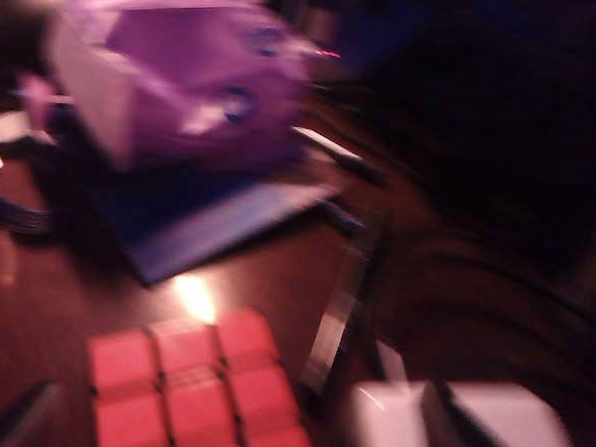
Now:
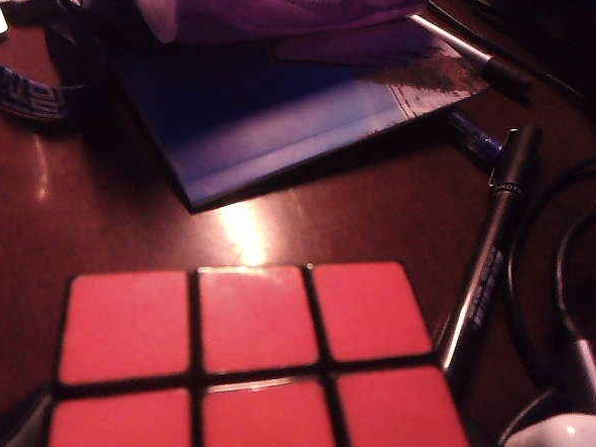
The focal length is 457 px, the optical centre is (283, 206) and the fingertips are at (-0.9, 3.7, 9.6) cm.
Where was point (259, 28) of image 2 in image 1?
[186, 155]
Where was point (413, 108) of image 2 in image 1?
[296, 201]
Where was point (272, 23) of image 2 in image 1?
[196, 153]
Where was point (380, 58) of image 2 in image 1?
[272, 166]
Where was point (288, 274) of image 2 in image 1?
[203, 330]
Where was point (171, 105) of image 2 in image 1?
[127, 213]
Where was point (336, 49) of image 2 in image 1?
[241, 163]
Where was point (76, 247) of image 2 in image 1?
[68, 320]
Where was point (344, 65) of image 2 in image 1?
[247, 172]
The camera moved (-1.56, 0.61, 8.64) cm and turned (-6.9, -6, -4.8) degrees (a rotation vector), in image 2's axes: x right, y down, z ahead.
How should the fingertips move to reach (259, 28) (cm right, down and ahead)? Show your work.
In image 1: (186, 155)
Lens distortion: small
Without the rotation = (186, 155) rotated by (6.9, 6, 4.8) degrees = (240, 93)
Disparity in y = 93 - 28 = 65 px
Pixels from centre = 93 - 206 = -113 px
Depth = (focal length * move down - pixels from centre * move ahead) / disparity = (457 * 0.61 - (-113) * 8.64) / 65 = (278.77 - (-976.32)) / 65 = 1255.09 / 65 = 19.3 cm
Right of the camera = (x - centre x) * depth / focal length = (259 - 283) * 19.3 / 457 = -1.0 cm
Down from the camera = (y - centre y) * depth / focal length = (28 - 206) * 19.3 / 457 = -7.5 cm
Offset = (right, down, depth) - fingertips = (-1.0, -7.5, 19.3) - (-0.9, 3.7, 9.6) = (-0.1, -11.2, 9.7) cm
Would closing now pinch that exact spot? no
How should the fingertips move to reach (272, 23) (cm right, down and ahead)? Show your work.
In image 1: (196, 153)
Lens distortion: small
Without the rotation = (196, 153) rotated by (6.9, 6, 4.8) degrees = (250, 92)
Disparity in y = 92 - 23 = 69 px
Pixels from centre = 92 - 206 = -114 px
Depth = (focal length * move down - pixels from centre * move ahead) / disparity = (457 * 0.61 - (-114) * 8.64) / 69 = (278.77 - (-984.96)) / 69 = 1263.73 / 69 = 18.3 cm
Right of the camera = (x - centre x) * depth / focal length = (272 - 283) * 18.3 / 457 = -0.4 cm
Down from the camera = (y - centre y) * depth / focal length = (23 - 206) * 18.3 / 457 = -7.3 cm
Offset = (right, down, depth) - fingertips = (-0.4, -7.3, 18.3) - (-0.9, 3.7, 9.6) = (0.5, -11.0, 8.7) cm
Would closing now pinch that exact spot? no
